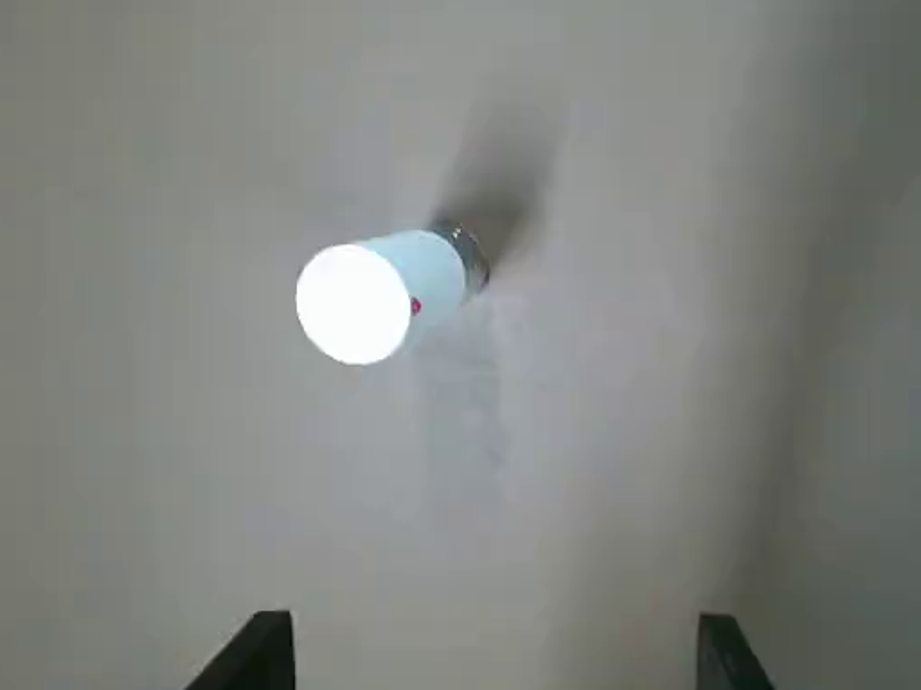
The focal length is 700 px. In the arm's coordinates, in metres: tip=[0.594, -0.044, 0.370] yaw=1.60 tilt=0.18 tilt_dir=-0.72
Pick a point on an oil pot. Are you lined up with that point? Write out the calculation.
Oil pot: at (376, 293)
Spot straight below the gripper: (597, 338)
Gap right in the picture ≈ -0.100 m
Gap up in the picture ≈ 0.050 m
Picture right, in the arm's axes = (cos(yaw), sin(yaw)) = (cos(1.60), sin(1.60)) = (-0.029, 1.000)
Picture up, in the arm's axes = (-sin(yaw), cos(yaw)) = (-1.000, -0.029)
Move = gap right × picture right + gap up × picture up = -0.100 × (-0.029, 1.000) + 0.050 × (-1.000, -0.029) = (-0.047, -0.101) m
Target = tip + move = (0.594, -0.044) + (-0.047, -0.101) = (0.547, -0.145) m
Distance to move = √((-0.047)² + (-0.101)²) = 0.111 m
Lined up (within 0.02 m)? 0.111 ≥ 0.02, so no
